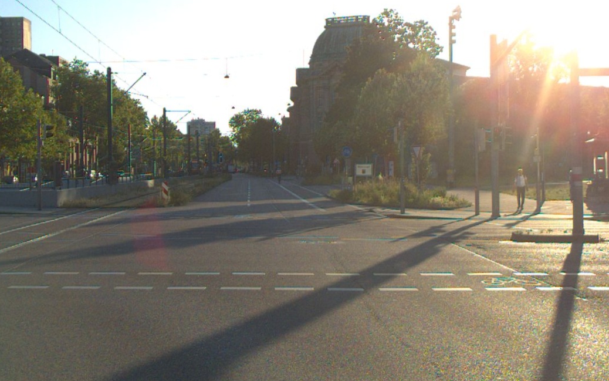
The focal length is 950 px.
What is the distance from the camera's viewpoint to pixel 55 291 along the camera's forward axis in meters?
12.1

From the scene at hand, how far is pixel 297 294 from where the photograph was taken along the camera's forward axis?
39.5 feet

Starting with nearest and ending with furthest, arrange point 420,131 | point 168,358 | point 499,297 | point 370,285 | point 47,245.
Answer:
point 168,358 → point 499,297 → point 370,285 → point 47,245 → point 420,131

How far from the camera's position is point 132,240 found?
67.8ft

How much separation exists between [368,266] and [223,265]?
2.35m

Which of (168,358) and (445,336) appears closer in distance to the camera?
(168,358)

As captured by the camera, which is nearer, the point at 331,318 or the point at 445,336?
the point at 445,336

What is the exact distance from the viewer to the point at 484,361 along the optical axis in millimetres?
7854

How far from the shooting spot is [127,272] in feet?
47.4

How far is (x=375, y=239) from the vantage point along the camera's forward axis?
2122 centimetres

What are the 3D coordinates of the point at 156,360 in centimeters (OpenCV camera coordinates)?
(-120, 131, 772)

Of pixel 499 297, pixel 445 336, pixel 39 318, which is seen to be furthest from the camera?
pixel 499 297

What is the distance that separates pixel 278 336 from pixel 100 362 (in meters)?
1.91

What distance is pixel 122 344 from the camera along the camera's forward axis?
8.35 meters

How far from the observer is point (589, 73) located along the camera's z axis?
2168 cm

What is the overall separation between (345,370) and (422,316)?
3128 mm

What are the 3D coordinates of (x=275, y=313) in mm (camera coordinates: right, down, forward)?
(-316, 1268, 10275)

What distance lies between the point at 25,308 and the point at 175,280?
3.08 metres

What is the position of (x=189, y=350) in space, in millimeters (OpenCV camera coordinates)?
(-989, 1311, 8156)

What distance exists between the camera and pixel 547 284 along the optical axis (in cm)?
1289

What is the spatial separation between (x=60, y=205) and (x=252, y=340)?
1256 inches

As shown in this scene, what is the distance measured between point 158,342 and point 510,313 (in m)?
3.97
